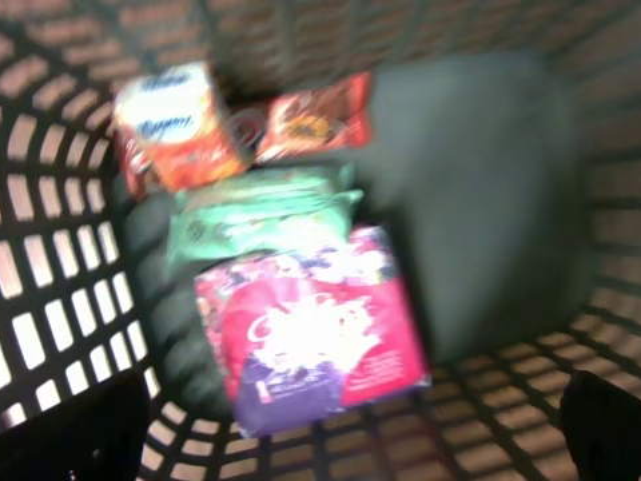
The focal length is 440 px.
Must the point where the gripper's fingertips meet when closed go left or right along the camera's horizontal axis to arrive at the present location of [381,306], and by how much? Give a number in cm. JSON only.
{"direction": "right", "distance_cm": 3.3}

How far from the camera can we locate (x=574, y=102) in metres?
0.320

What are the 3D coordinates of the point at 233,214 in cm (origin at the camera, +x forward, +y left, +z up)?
(27.5, 5.4, 1.6)

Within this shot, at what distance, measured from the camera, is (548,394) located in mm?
275

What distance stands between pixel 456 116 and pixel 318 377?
0.214 metres

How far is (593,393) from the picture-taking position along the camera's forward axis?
0.258 ft

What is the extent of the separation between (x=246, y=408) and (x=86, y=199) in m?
0.166

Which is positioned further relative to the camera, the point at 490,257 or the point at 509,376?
the point at 490,257

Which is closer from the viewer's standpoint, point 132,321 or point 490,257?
point 132,321

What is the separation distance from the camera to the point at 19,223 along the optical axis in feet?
0.726

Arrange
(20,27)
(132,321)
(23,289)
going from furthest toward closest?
(132,321) > (23,289) > (20,27)

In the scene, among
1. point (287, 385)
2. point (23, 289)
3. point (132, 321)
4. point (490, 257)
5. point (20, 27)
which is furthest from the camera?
point (490, 257)

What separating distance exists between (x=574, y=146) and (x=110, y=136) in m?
0.340

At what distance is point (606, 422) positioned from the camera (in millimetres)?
74

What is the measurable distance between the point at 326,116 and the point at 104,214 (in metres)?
0.163

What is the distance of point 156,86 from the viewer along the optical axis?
234 mm

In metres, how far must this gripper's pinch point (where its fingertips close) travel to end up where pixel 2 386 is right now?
0.174

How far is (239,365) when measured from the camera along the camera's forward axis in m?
0.278

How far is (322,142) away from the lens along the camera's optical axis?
0.305 m

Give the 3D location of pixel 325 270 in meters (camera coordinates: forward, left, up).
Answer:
(0.274, -0.003, -0.019)

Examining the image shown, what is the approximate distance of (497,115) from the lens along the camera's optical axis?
0.323 meters

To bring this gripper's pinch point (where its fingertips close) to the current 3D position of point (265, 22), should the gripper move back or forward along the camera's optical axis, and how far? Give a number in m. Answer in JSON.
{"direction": "forward", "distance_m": 0.108}

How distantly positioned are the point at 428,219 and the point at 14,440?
0.296 meters

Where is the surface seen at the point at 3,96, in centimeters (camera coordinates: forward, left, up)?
(20.1, 14.0, 6.3)

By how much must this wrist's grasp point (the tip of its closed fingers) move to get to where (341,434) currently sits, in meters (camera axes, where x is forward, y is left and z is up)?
(0.191, -0.008, -0.095)

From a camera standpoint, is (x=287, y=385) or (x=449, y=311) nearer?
(x=287, y=385)
